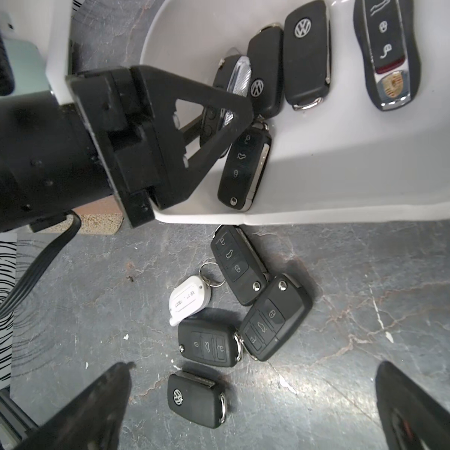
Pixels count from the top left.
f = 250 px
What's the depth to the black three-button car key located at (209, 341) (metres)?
About 0.215 m
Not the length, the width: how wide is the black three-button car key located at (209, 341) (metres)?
About 0.035 m
